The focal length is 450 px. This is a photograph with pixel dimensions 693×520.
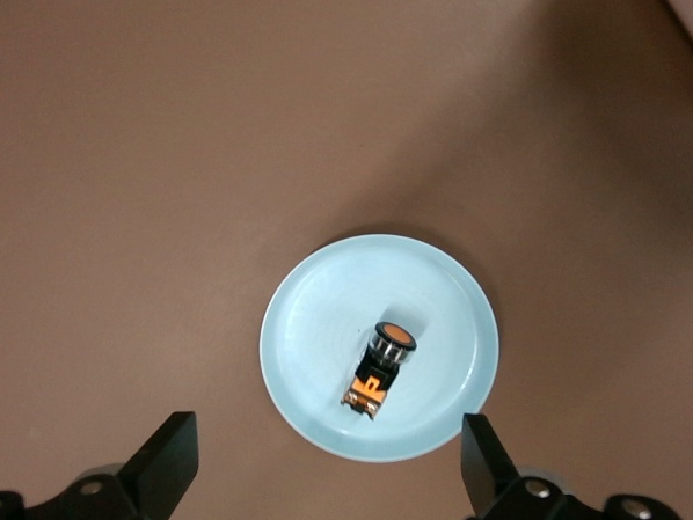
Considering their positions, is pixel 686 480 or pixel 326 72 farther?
pixel 686 480

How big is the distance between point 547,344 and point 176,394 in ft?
1.02

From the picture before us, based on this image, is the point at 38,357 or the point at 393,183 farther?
the point at 38,357

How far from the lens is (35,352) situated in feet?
1.24

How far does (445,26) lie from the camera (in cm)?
32.8

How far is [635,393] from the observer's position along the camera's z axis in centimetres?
36.6

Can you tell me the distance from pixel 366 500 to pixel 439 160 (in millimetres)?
297

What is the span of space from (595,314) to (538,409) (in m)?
0.09

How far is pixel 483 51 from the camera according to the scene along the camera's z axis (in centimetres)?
33.0

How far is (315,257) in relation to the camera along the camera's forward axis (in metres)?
0.34

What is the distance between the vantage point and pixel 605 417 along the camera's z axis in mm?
370

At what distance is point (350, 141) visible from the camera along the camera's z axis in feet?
1.12

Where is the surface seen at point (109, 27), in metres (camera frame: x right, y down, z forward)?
(-0.174, -0.171, 0.336)

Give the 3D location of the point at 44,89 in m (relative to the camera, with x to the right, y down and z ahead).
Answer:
(-0.227, -0.128, 0.344)

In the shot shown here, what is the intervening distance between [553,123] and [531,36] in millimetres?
65

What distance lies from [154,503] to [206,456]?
11.63 inches

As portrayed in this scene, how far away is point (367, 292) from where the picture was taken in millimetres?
355

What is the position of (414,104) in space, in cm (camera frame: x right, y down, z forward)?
(5.1, -11.6, 33.7)

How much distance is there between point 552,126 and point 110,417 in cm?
43.1

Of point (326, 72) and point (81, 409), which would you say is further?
point (81, 409)

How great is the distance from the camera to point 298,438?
0.38 meters
